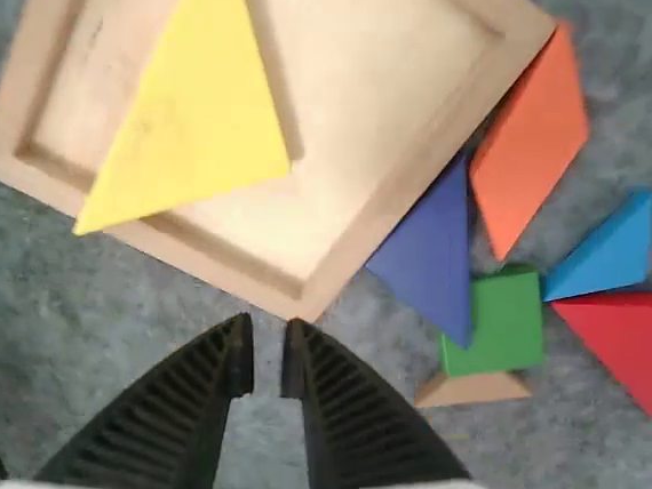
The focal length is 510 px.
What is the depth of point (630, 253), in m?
0.169
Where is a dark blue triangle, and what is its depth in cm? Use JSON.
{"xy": [437, 251], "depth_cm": 16.6}
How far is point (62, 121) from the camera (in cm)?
15.5
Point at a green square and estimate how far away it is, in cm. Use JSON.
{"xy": [506, 321], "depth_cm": 17.9}
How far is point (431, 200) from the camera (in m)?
0.161
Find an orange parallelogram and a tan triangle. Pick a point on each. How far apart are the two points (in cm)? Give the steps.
Orange parallelogram: pixel (529, 136), depth ~ 14.8 cm
Tan triangle: pixel (472, 386), depth ~ 19.8 cm
Offset across the image ~ 8.5 cm
Depth offset = 19.8 - 14.8 = 5.0 cm
Straight-line distance = sqrt(offset across the image**2 + depth offset**2) = sqrt(8.5**2 + 5.0**2) = 9.9 cm
